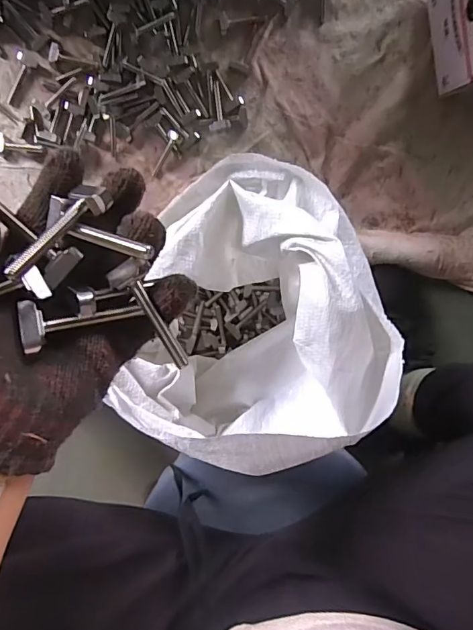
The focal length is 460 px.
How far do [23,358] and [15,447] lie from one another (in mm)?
40

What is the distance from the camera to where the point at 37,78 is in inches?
21.50

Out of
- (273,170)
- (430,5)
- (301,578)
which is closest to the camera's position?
(301,578)

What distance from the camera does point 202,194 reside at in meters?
0.408

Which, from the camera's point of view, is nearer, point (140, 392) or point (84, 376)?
point (84, 376)

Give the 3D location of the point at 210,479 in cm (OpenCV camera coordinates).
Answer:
(-2.6, 16.3, 46.2)

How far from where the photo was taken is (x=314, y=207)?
1.297ft

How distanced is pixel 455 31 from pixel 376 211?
0.709 ft

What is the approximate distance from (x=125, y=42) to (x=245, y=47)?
0.147 meters

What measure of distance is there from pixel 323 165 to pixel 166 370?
35.4 cm

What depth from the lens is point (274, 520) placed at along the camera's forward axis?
1.578ft

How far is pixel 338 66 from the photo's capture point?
577 mm

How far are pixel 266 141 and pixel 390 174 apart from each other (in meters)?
0.170

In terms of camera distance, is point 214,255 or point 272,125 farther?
point 272,125

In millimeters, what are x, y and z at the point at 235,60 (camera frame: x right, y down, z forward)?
(-2, -318, 562)

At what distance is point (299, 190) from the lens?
394 millimetres

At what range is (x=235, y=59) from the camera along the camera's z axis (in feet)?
1.846

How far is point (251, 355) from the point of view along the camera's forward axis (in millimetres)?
487

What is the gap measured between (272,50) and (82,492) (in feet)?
2.061

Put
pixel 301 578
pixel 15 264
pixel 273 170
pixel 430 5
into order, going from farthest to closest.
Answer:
1. pixel 430 5
2. pixel 273 170
3. pixel 301 578
4. pixel 15 264

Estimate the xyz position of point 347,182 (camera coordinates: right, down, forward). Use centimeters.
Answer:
(14.5, -17.4, 60.0)

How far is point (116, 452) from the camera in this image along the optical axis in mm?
645

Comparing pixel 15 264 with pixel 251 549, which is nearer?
pixel 15 264
